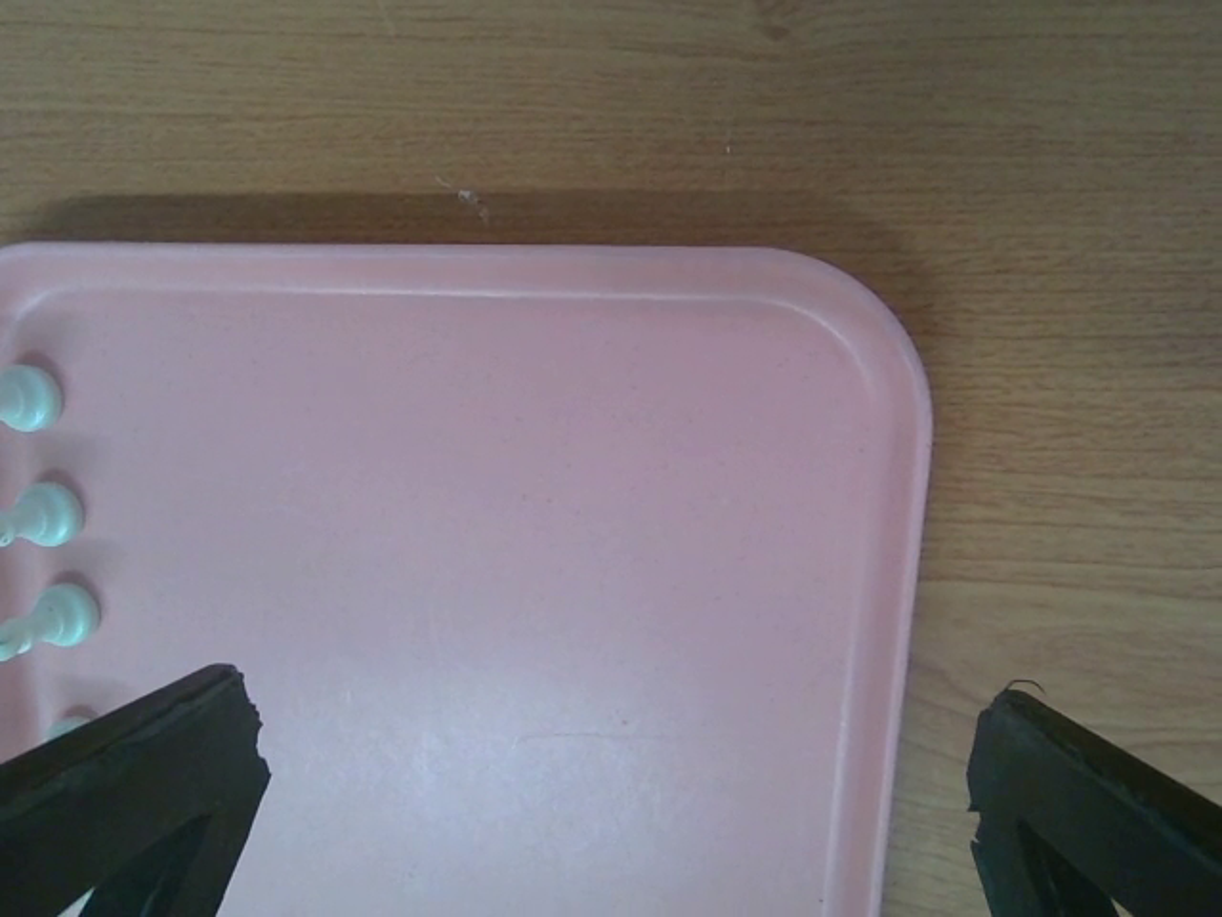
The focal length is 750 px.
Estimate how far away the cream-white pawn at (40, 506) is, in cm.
18.4
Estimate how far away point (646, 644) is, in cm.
16.8
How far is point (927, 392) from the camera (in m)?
0.14
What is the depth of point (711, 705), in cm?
16.8
